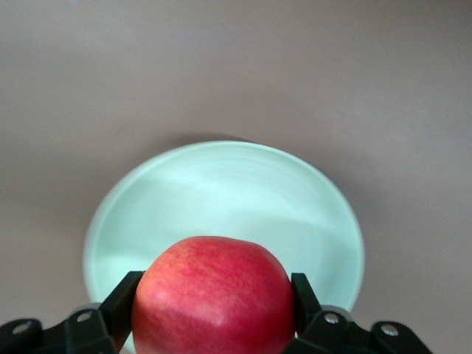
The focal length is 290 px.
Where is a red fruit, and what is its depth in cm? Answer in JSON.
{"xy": [215, 294], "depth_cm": 11.6}
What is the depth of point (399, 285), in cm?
26.6
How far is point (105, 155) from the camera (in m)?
0.23
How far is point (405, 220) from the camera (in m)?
0.25
